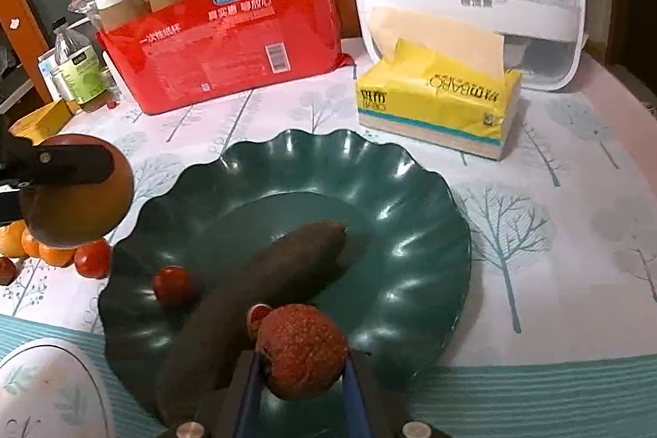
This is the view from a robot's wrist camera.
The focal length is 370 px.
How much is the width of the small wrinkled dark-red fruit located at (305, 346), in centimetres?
2.5 centimetres
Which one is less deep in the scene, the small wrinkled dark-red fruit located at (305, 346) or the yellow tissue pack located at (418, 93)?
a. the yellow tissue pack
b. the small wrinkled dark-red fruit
b. the small wrinkled dark-red fruit
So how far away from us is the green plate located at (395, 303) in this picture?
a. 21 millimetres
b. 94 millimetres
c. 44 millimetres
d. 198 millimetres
d. 198 millimetres
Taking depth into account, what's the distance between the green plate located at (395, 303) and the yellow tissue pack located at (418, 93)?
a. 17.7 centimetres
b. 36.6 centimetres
a. 17.7 centimetres
